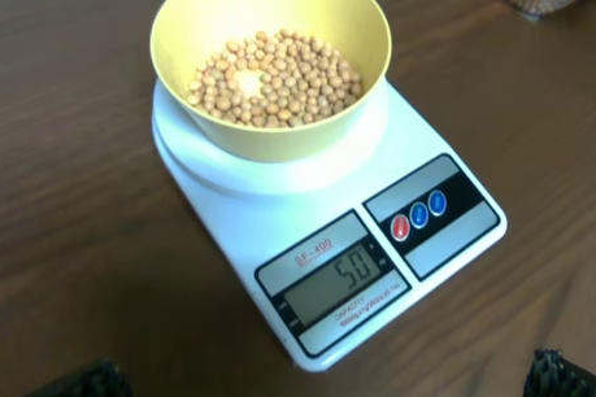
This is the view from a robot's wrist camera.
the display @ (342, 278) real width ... 20mm.
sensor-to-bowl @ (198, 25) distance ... 230mm.
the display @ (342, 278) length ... 50mm.
